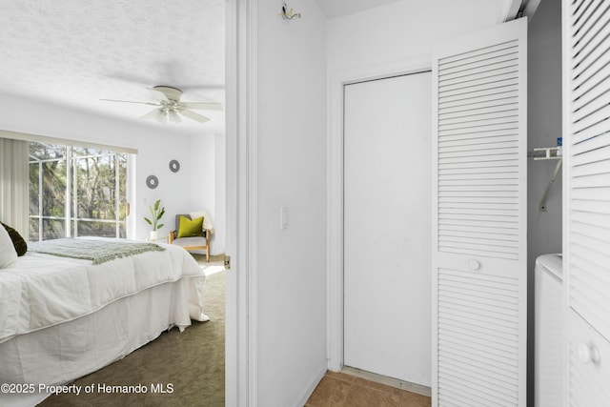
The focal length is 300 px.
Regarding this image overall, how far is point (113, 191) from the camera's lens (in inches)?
203

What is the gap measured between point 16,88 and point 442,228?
4611 millimetres

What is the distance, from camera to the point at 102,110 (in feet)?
14.0

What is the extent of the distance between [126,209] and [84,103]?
6.19 feet

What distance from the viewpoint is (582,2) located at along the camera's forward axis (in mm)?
768

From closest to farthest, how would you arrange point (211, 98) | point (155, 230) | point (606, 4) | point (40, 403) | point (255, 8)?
1. point (606, 4)
2. point (255, 8)
3. point (40, 403)
4. point (211, 98)
5. point (155, 230)

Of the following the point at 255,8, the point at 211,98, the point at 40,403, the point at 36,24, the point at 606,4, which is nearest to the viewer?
the point at 606,4

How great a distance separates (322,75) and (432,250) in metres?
1.31

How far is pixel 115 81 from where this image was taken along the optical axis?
10.6 feet

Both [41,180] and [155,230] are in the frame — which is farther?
[155,230]

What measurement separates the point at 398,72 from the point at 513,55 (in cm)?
61

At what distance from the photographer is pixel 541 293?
127 cm

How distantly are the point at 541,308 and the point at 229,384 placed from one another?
1.40m

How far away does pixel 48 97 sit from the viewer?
3.71m

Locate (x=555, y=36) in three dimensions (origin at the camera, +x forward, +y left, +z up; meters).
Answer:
(1.58, -1.32, 0.88)

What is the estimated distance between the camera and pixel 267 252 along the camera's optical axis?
144cm

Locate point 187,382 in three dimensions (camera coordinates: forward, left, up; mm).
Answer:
(2025, 798, -1214)

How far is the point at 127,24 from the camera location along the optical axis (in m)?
2.16

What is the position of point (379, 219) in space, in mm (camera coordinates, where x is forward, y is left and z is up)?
(1988, -498, -108)

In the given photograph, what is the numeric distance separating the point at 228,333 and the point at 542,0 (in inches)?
91.3

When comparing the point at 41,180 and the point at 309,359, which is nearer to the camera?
the point at 309,359

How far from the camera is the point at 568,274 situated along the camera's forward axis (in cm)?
85

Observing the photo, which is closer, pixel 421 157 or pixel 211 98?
pixel 421 157
